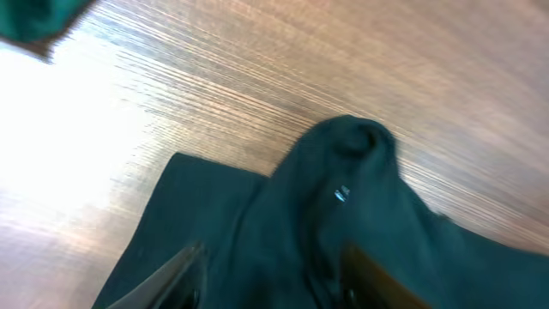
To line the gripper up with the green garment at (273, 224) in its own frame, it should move 1 mm to the left and 62 mm down.
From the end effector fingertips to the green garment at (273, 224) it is 108 mm.
